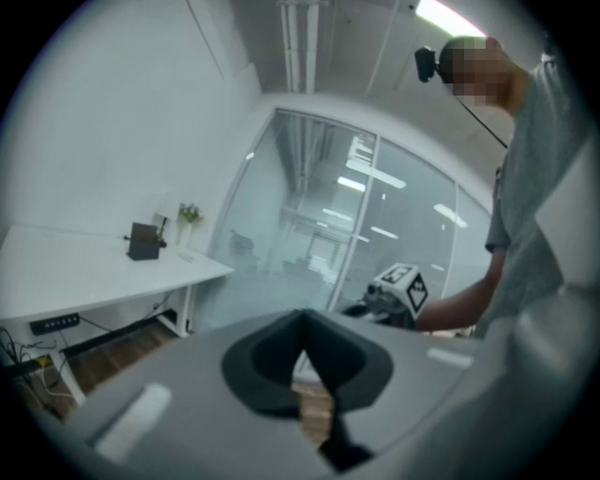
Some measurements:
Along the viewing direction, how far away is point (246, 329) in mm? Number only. 66
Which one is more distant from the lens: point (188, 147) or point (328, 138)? point (328, 138)
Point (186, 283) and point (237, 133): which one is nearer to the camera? point (186, 283)
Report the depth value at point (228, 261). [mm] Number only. 1081
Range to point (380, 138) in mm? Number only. 1143
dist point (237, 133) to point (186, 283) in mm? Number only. 1412
